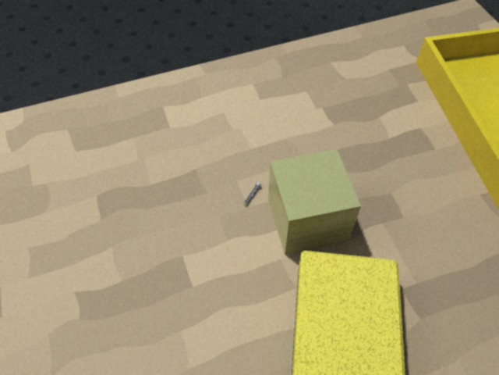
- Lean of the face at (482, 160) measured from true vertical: 0°
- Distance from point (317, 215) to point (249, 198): 72 mm
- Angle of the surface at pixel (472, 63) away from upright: 90°
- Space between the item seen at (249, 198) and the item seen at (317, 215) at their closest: 10 mm
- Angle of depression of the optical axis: 56°
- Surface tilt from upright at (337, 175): 90°
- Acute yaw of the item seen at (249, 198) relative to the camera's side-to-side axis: 59°
